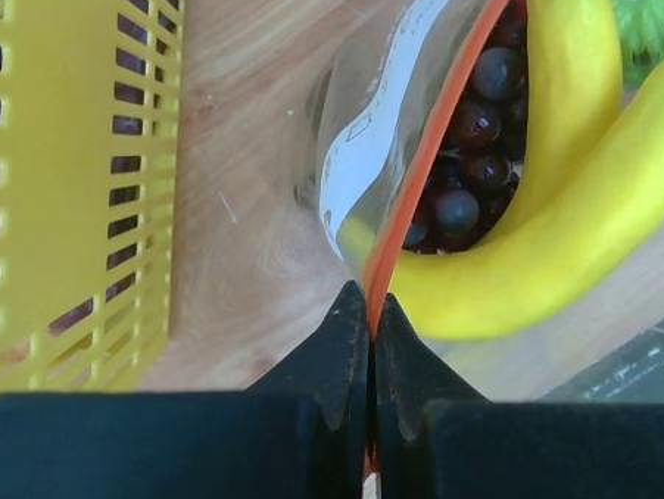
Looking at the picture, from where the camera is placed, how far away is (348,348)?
3.93 inches

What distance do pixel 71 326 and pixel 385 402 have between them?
0.196 meters

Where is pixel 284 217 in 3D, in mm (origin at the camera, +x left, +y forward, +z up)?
(29, 364, 21)

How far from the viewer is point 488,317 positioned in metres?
0.193

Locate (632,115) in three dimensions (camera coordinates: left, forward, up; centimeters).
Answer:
(-9.3, 16.9, 4.1)

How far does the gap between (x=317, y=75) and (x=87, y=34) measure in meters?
0.153

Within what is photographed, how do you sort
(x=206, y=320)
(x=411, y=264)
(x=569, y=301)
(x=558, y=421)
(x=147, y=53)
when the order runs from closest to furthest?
(x=558, y=421) → (x=569, y=301) → (x=411, y=264) → (x=147, y=53) → (x=206, y=320)

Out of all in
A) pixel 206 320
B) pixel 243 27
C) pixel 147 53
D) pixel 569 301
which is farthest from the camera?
pixel 206 320

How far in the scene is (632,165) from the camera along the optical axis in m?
0.166

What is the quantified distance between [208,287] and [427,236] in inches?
7.43

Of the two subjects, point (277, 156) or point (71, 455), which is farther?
point (277, 156)

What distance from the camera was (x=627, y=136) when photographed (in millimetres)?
168

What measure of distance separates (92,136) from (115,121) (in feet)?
0.099

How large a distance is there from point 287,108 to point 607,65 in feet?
0.695

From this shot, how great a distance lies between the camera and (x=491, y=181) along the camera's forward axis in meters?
0.221

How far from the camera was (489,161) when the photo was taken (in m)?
0.222

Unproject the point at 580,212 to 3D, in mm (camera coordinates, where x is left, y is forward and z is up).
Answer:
(-78, 174, 12)

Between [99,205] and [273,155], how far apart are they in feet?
0.429

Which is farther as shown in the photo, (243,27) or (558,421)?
(243,27)

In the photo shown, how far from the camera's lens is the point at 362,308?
12.4 centimetres

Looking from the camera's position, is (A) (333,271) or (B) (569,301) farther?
(A) (333,271)

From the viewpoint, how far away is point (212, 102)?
14.16 inches

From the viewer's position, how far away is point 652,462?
0.031 meters
